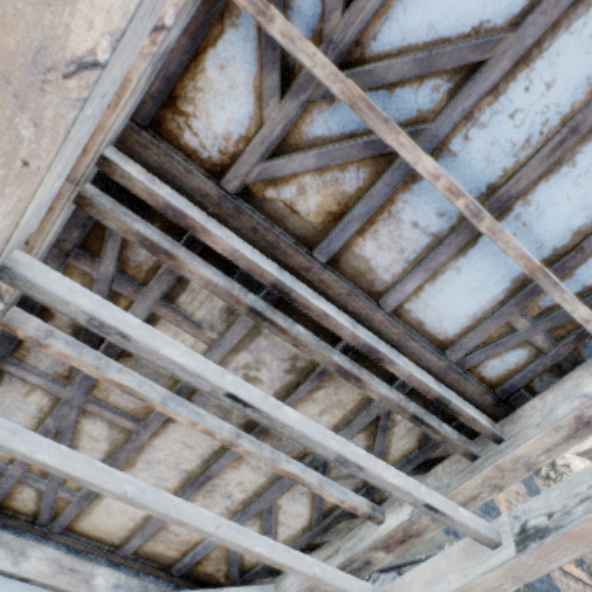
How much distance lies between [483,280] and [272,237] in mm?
1107

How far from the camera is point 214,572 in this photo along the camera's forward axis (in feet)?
14.2

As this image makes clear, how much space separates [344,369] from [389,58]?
1.43 metres

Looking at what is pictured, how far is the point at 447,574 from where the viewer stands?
8.81 feet

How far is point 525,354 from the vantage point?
9.58 ft

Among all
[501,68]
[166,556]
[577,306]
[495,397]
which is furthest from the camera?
[166,556]

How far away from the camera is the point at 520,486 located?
11795 mm

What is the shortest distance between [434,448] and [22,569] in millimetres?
2940

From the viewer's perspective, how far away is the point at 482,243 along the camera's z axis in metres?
2.59

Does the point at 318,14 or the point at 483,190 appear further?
the point at 483,190

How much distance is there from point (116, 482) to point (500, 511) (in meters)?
10.2

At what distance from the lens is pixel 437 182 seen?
2.18 metres

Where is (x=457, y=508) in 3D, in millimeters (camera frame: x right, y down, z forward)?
(814, 1074, 2466)

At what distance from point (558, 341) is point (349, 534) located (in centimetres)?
202

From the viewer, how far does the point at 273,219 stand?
2643mm

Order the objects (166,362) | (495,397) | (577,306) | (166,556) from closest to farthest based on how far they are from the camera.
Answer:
(166,362) < (577,306) < (495,397) < (166,556)

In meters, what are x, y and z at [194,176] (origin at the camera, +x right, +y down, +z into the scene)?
(-0.42, -0.51, 2.52)

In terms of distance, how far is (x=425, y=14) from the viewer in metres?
2.14

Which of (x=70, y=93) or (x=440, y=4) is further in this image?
(x=440, y=4)

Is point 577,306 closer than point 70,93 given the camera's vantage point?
No

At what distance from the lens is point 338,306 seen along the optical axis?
2.81 m

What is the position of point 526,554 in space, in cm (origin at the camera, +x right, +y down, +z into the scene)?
(115, 129, 236)

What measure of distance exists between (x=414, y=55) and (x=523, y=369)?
71.3 inches
